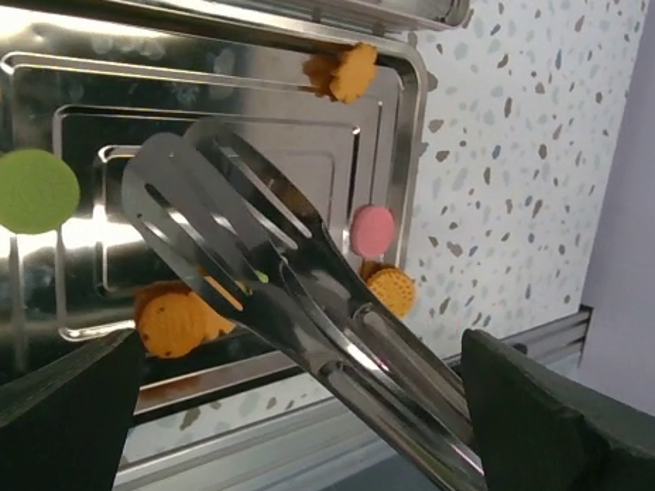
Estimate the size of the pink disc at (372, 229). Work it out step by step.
Real size: about 4.4 cm
Edge pixels: (372, 205), (372, 257)
Apparent size = 257 - 205 = 52 px
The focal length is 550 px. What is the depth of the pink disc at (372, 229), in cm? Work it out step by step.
Distance = focal length * real size / apparent size = 550 * 4.4 / 52 = 46.5 cm
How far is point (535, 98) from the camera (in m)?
0.58
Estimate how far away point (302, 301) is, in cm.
18.1
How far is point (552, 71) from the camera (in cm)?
59.4
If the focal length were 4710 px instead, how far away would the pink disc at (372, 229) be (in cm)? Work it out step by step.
Distance = focal length * real size / apparent size = 4710 * 4.4 / 52 = 398.5 cm
